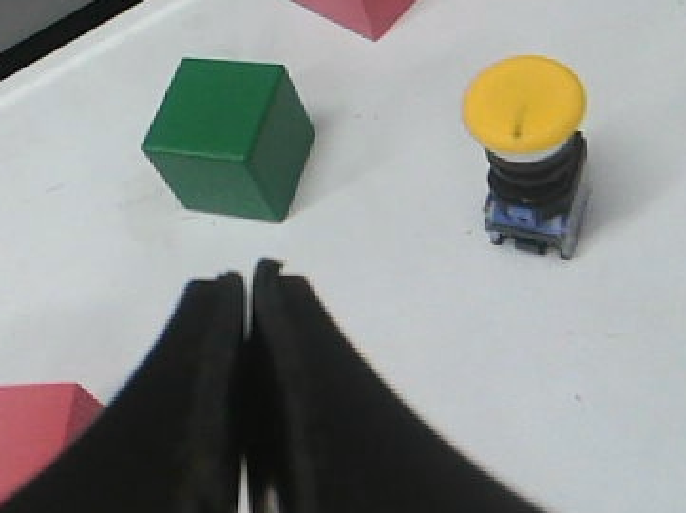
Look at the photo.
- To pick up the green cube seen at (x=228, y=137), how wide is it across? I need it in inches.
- 2.6 in
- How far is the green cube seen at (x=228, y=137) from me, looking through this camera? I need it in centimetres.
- 35.9 cm
